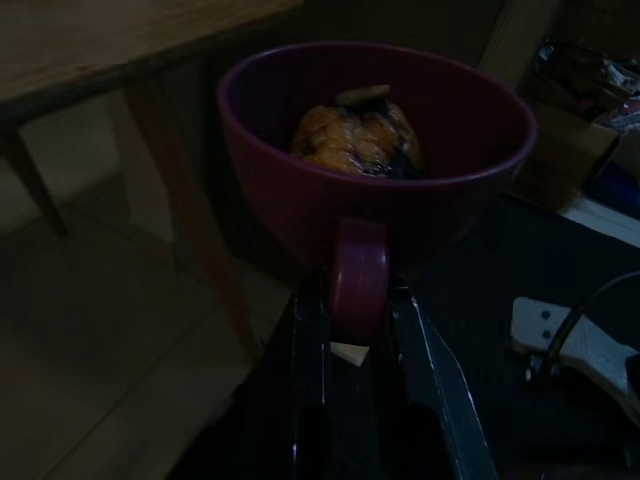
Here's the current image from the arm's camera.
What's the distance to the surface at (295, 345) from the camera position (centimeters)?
~7.6 centimeters
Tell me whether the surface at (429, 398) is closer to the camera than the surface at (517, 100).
Yes
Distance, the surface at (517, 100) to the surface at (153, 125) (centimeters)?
~44.0 centimeters
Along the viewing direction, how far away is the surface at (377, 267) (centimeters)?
~8.6 centimeters
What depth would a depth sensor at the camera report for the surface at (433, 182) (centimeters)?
~8.8 centimeters
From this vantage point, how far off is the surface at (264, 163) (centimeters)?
~9.6 centimeters
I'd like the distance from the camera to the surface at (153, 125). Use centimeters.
~47.3 centimeters
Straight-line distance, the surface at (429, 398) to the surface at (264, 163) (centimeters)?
~6.1 centimeters
